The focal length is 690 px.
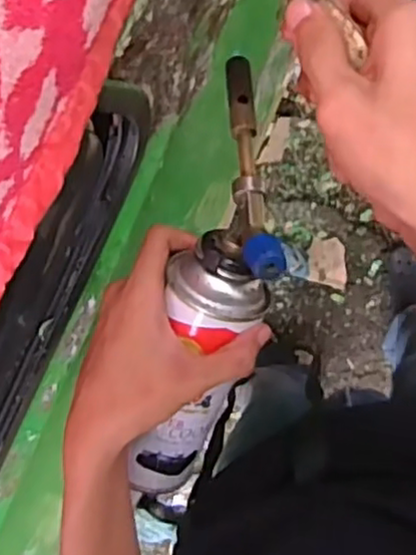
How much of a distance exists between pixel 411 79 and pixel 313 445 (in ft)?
0.920

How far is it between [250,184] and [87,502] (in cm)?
20.7

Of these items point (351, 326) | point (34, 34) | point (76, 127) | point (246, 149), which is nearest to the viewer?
point (34, 34)

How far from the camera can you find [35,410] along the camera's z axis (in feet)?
1.714

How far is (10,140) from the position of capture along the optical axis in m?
0.309

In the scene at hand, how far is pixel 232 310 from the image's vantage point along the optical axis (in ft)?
1.303

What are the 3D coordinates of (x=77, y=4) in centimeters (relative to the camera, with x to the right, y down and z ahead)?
(-5.3, -11.1, 29.0)

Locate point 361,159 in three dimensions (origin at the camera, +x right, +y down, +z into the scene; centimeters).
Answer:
(6.4, -4.9, 29.3)

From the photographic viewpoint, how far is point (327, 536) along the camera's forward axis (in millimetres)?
382

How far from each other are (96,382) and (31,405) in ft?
0.460

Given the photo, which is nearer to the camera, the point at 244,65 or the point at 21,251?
the point at 21,251

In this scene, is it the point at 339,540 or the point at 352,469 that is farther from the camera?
the point at 352,469

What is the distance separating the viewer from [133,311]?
1.303 feet

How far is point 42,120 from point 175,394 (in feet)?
0.536

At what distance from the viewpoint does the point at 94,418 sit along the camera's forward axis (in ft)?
1.288

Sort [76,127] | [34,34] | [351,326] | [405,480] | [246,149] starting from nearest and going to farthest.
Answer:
[34,34], [76,127], [246,149], [405,480], [351,326]

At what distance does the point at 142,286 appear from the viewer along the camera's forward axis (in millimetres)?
401

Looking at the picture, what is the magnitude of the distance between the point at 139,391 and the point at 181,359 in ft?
0.098

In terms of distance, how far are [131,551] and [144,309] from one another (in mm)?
158

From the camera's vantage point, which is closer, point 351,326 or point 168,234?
point 168,234

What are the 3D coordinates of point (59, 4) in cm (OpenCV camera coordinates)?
(-5.9, -10.9, 28.3)

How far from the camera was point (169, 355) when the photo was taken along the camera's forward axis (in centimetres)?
39.0

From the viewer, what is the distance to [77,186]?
0.458 m
